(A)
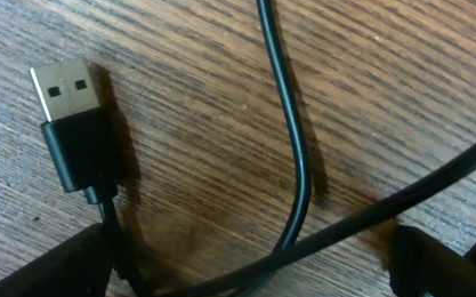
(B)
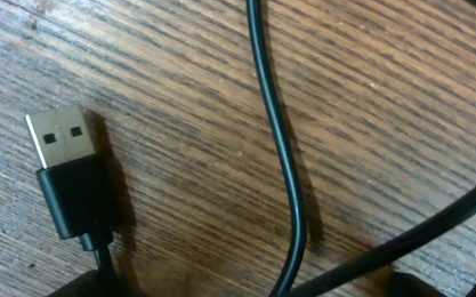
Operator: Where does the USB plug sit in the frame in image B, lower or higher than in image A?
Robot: Lower.
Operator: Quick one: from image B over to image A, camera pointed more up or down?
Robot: Down.
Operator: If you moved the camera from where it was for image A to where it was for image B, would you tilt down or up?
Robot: Up.
